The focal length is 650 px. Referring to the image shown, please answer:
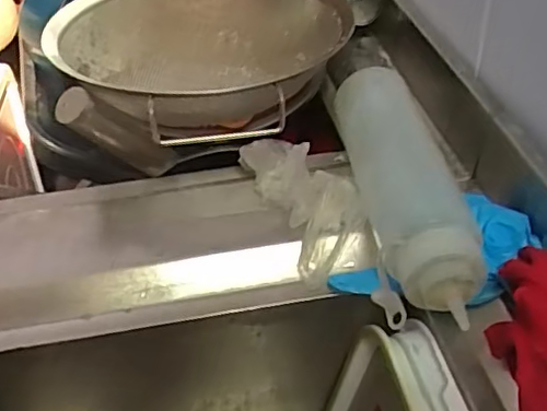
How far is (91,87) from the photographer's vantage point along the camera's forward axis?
523 millimetres

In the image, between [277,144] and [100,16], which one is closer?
[277,144]

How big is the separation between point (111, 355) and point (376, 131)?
0.868 ft

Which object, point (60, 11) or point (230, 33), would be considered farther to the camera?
point (230, 33)

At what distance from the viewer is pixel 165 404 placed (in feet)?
1.763

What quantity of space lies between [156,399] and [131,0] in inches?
16.23

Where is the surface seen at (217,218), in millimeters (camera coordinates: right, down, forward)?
(-45, 10, 523)

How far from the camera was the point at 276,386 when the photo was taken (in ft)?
1.809

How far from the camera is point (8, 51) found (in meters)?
0.771

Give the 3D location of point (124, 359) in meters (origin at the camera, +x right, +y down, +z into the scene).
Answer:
(-0.110, 0.114, 0.483)

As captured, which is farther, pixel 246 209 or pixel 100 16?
pixel 100 16

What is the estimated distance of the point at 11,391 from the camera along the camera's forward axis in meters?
0.473

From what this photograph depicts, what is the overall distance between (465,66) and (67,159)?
385 millimetres

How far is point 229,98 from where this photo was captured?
1.675 ft

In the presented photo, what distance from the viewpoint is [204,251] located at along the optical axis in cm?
50.1

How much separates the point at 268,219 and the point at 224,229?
0.036m

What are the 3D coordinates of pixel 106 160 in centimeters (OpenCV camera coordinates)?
(-16.3, -4.4, 63.4)

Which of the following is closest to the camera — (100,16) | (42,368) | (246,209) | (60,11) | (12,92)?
(42,368)

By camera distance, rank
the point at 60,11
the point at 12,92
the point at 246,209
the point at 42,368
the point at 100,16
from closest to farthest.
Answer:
1. the point at 42,368
2. the point at 246,209
3. the point at 60,11
4. the point at 100,16
5. the point at 12,92

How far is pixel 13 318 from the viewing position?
1.517 ft

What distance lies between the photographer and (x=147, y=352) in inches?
19.02

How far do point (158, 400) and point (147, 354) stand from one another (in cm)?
6.7

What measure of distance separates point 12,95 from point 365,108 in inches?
18.41
